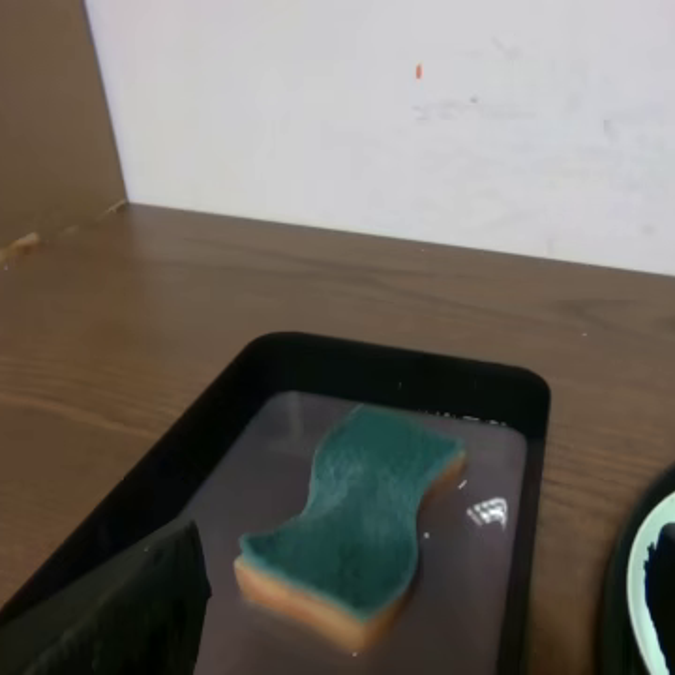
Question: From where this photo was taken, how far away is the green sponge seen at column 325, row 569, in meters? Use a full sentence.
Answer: In camera coordinates, the green sponge seen at column 325, row 569 has a depth of 0.251 m.

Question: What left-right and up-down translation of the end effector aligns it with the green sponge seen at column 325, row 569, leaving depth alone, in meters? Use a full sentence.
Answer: To point right at the green sponge seen at column 325, row 569, I need to shift 0.042 m to the left and 0.124 m down.

